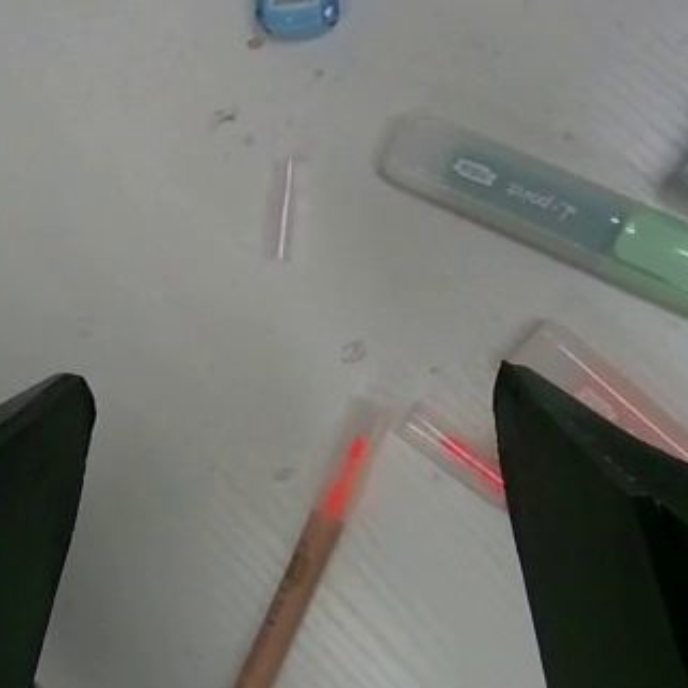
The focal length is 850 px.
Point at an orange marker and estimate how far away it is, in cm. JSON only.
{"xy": [328, 515], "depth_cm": 26.9}
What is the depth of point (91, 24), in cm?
29.5
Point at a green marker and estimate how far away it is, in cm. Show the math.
Pixel: (663, 258)
Endpoints: (561, 256), (593, 184)
Apparent size = √((593 − 561)² + (256 − 184)²) = 79 px
Actual size ≈ 2.3 cm
Depth = focal length × actual size / apparent size = 850 × 2.3 / 79 = 24.7 cm
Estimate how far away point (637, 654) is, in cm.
8.4
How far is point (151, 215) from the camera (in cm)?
28.8
